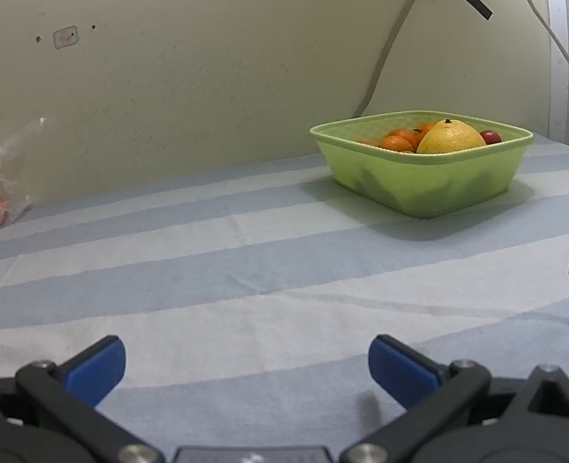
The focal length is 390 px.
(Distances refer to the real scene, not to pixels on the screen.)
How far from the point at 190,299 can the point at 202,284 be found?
17 millimetres

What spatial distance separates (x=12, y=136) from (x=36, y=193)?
0.288 ft

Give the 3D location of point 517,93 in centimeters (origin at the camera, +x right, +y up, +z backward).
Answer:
(39.1, 23.1, -53.5)

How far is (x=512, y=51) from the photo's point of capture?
50.4cm

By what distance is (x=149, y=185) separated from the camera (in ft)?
1.544

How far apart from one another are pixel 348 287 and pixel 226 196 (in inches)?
7.82

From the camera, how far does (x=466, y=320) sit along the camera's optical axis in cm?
18.0

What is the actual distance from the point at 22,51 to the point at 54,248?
0.277 meters

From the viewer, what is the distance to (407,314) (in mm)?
191

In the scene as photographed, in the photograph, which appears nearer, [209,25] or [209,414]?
[209,414]

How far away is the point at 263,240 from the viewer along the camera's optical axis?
0.283 meters

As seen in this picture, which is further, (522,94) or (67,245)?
(522,94)

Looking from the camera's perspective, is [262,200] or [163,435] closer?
[163,435]

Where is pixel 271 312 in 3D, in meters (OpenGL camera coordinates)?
(-0.007, -0.043, -0.206)

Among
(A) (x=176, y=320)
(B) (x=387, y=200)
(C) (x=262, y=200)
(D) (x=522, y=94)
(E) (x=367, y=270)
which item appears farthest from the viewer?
(D) (x=522, y=94)

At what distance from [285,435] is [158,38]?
17.52 inches

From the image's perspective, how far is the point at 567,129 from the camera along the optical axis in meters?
0.542

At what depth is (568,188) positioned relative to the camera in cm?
30.8

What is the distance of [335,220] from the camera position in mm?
299

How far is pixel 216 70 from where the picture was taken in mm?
446

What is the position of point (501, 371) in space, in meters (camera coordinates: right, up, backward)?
(0.099, -0.061, -0.147)

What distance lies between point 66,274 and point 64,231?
0.363ft

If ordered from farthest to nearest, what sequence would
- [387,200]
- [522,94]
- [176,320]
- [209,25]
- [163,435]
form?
[522,94], [209,25], [387,200], [176,320], [163,435]
